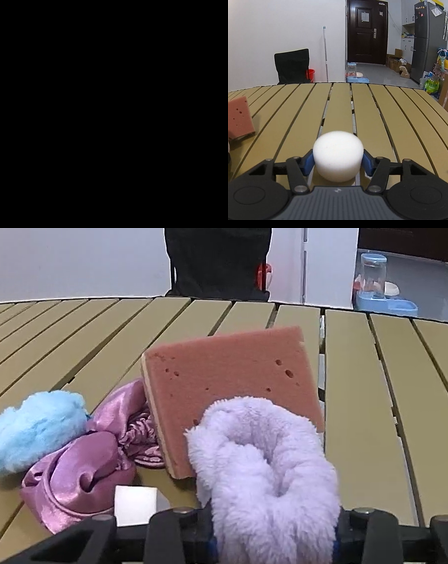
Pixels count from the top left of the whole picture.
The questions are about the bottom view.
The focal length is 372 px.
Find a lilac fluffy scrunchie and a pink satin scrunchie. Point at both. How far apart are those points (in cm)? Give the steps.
Lilac fluffy scrunchie: at (267, 469), depth ≈ 12.5 cm
Pink satin scrunchie: at (78, 480), depth ≈ 15.7 cm
Gap across the image ≈ 9.2 cm
Depth gap = 15.7 − 12.5 = 3.2 cm
Straight-line distance = √(gap across the image² + depth gap²) = √(9.2² + 3.2²) = 9.7 cm
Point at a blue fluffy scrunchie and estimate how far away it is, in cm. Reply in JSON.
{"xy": [28, 432], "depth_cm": 17.3}
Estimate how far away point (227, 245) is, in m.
1.11
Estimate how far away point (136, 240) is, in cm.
157.2
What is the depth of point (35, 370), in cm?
32.7
